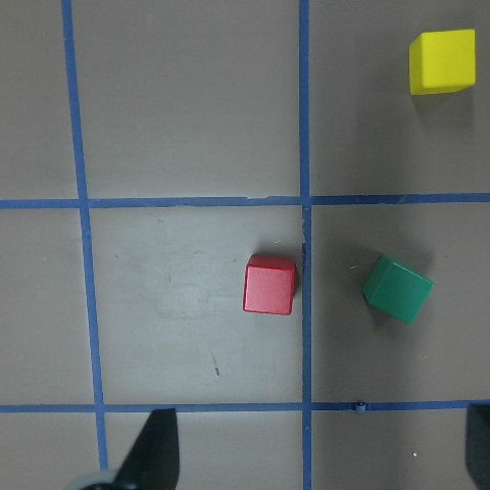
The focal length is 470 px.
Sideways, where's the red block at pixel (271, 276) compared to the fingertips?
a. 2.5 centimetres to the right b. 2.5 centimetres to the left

b.

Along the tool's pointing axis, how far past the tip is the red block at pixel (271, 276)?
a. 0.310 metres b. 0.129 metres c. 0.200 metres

a.

